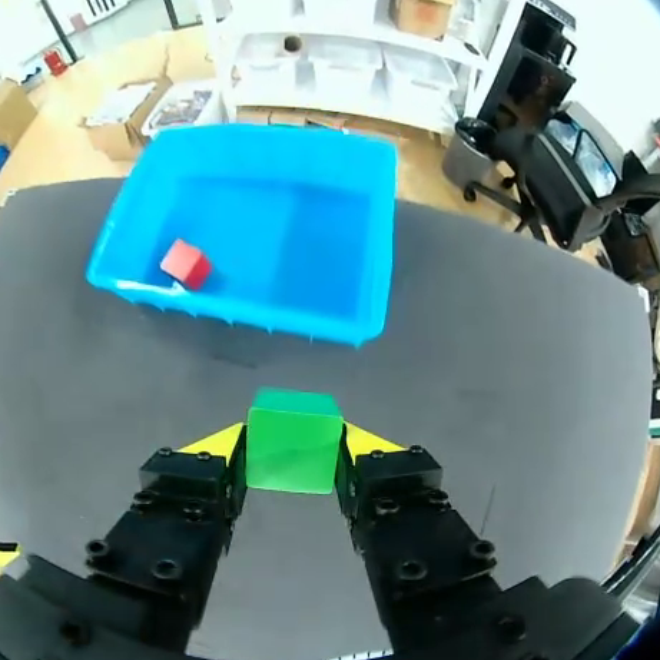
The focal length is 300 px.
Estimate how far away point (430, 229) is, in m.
0.271
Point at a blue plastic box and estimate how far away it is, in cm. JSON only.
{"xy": [238, 312], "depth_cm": 18.1}
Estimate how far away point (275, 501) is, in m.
0.212
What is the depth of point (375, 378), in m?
0.236
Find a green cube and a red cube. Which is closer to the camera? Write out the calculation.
Green cube: pixel (295, 443), depth ≈ 9.8 cm
Red cube: pixel (186, 264), depth ≈ 23.4 cm
Comparison: 9.8 < 23.4
Closer to the camera: green cube
